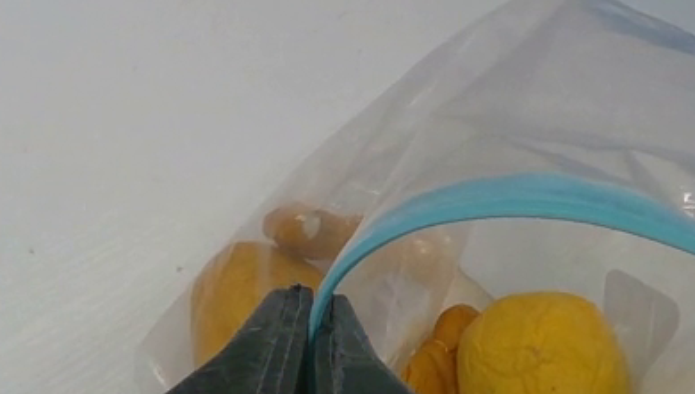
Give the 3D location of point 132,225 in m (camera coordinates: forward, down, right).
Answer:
(0.363, 0.013, -0.101)

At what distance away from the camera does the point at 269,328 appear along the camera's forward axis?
0.120m

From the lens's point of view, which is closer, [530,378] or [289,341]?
[289,341]

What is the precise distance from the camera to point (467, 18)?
42.8cm

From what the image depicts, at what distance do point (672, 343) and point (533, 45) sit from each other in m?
0.173

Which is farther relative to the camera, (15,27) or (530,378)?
(15,27)

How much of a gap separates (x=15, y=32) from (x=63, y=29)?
0.082 ft

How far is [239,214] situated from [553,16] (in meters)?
0.206

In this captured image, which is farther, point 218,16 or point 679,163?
point 218,16

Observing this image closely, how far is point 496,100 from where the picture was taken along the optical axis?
1.296 ft

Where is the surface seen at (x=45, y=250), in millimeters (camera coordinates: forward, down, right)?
(355, 25, -140)

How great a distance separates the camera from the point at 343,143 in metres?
0.384

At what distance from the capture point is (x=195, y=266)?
0.355 metres

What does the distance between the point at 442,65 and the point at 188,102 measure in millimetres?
134

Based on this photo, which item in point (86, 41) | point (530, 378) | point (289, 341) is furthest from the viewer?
point (86, 41)

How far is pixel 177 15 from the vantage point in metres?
0.420

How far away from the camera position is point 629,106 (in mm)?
396

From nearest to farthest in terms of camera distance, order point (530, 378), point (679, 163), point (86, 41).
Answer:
point (530, 378), point (679, 163), point (86, 41)

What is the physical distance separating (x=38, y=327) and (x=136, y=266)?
0.163 ft

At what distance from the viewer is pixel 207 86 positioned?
0.400 m

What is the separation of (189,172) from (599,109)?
0.679 feet

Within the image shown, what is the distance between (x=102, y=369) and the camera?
1.089 ft

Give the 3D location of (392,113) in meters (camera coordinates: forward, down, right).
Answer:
(0.395, -0.042, 0.023)
